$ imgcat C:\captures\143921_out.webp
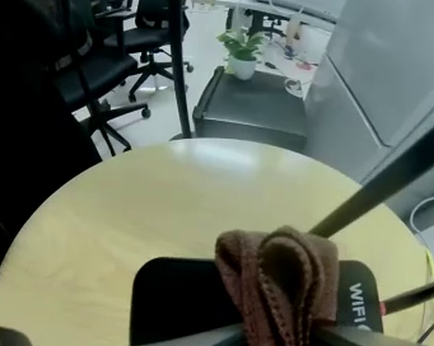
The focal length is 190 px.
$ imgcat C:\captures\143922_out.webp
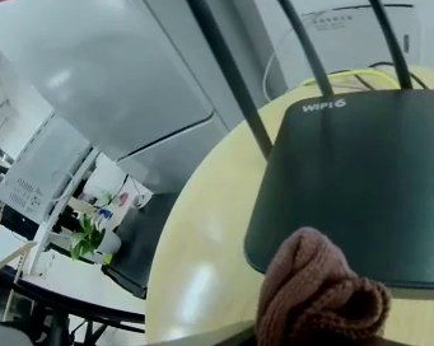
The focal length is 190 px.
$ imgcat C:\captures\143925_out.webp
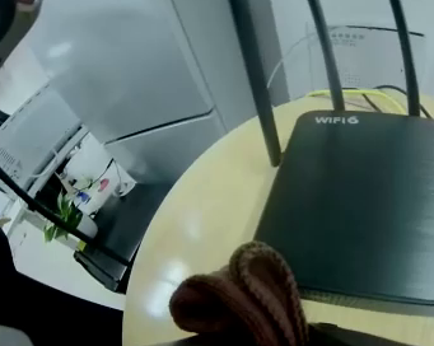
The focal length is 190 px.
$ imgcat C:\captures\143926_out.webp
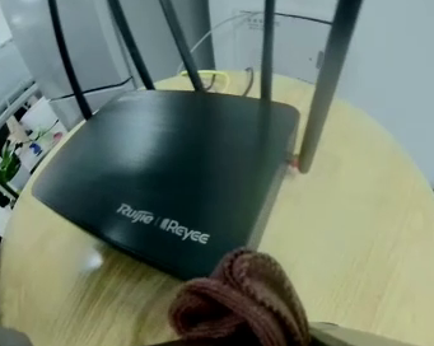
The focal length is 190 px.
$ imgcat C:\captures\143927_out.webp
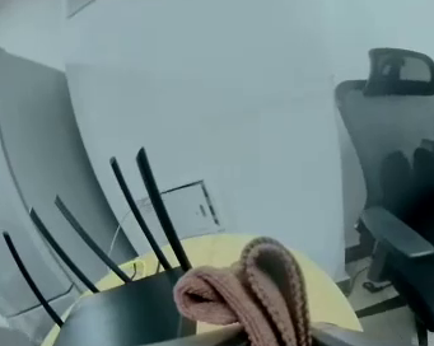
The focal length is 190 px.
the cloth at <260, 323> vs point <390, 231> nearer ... The cloth at <260, 323>
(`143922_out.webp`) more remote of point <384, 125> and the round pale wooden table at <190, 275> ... The round pale wooden table at <190, 275>
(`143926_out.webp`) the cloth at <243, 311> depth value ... 2.7 inches
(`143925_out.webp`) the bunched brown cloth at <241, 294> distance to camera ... 2.8 inches
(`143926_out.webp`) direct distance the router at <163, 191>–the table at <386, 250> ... 7.3 inches
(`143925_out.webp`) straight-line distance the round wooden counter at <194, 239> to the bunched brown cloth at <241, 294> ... 4.7 inches
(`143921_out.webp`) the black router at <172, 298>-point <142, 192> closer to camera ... The black router at <172, 298>
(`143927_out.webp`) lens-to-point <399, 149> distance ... 19.6 inches
